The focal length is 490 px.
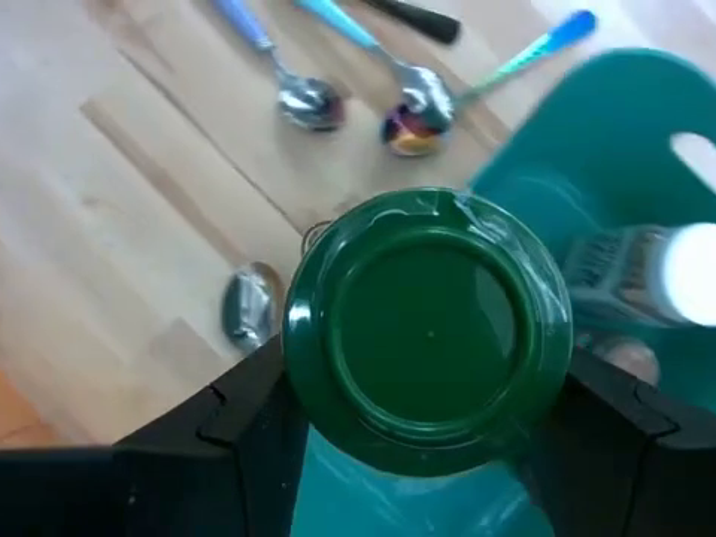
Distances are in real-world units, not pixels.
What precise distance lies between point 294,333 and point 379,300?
0.048 ft

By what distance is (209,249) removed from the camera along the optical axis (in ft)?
0.993

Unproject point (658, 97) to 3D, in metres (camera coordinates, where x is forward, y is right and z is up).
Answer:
(0.216, 0.138, 0.078)

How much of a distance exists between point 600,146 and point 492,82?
0.089 metres

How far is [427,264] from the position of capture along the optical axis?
0.076 m

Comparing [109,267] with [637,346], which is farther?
[109,267]

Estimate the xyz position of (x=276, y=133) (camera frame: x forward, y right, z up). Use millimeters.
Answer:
(308, -51, 85)

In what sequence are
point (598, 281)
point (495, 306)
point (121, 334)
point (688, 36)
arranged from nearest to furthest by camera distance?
point (495, 306)
point (598, 281)
point (121, 334)
point (688, 36)

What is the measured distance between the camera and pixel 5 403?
0.909 feet

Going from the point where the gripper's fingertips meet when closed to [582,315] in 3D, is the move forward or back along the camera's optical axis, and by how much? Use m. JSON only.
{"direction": "forward", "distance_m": 0.168}

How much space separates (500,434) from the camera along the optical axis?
0.076 metres

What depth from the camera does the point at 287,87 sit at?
11.95 inches

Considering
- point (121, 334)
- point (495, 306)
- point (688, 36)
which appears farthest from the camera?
point (688, 36)

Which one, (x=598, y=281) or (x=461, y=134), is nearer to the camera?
(x=598, y=281)

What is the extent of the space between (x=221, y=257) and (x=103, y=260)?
0.071 meters

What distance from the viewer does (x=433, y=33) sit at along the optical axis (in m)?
0.314

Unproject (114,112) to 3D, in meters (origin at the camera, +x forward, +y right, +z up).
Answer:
(0.303, -0.151, 0.097)

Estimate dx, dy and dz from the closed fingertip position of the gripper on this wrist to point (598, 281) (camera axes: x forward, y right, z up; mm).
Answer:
(143, 114, 11)

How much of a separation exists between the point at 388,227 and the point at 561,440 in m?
0.049

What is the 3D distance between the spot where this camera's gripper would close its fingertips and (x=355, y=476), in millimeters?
215

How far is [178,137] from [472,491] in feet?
0.936

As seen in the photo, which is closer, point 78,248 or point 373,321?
point 373,321

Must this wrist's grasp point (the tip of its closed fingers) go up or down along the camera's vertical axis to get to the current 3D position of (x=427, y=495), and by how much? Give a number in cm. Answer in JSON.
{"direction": "down", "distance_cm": 12.2}

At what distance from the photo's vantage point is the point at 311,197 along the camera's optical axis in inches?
12.09

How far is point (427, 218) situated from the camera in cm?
7.7

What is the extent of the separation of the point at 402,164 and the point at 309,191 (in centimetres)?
6.2

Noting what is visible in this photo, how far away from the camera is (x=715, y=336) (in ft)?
0.858
